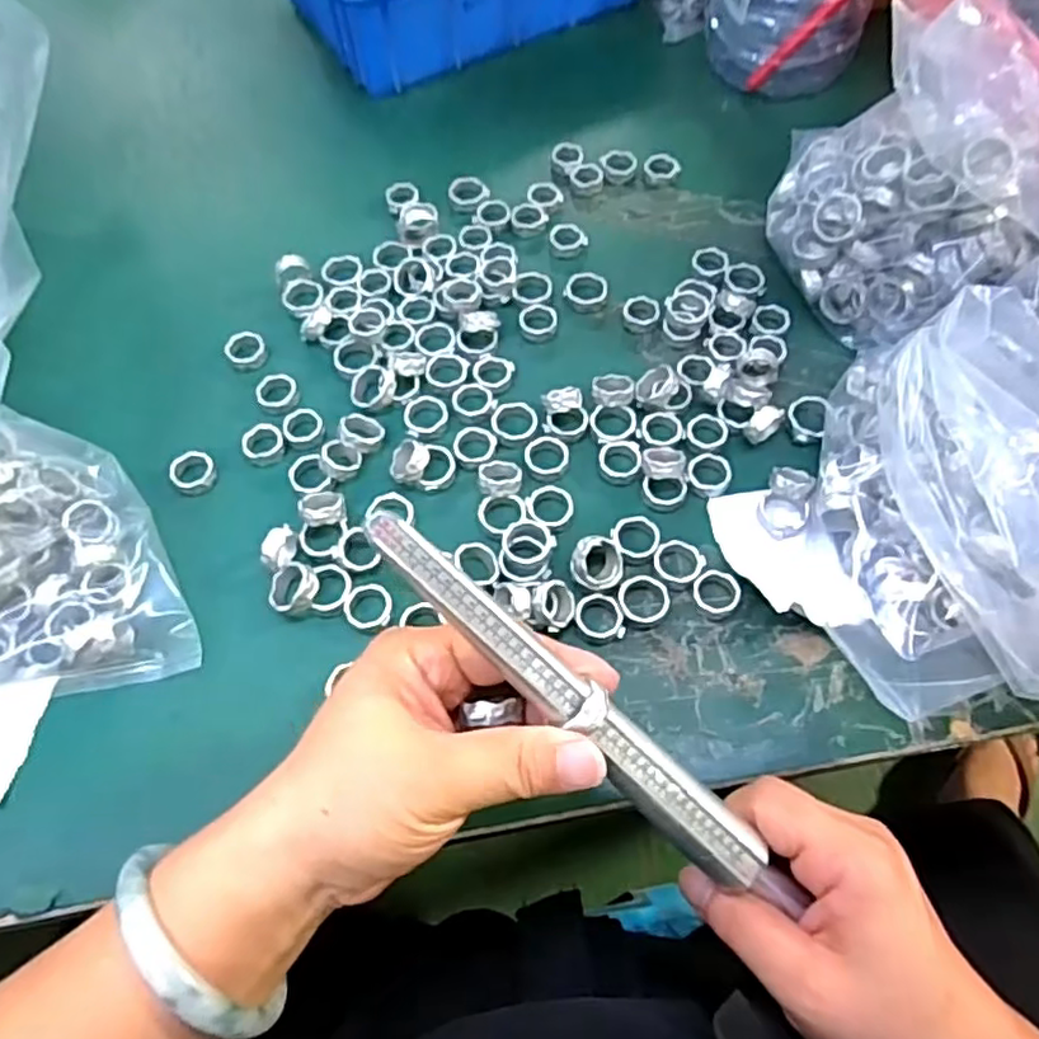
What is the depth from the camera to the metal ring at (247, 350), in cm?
41.3
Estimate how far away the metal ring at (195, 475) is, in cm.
37.4
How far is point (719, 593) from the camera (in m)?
0.33
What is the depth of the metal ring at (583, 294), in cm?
42.6
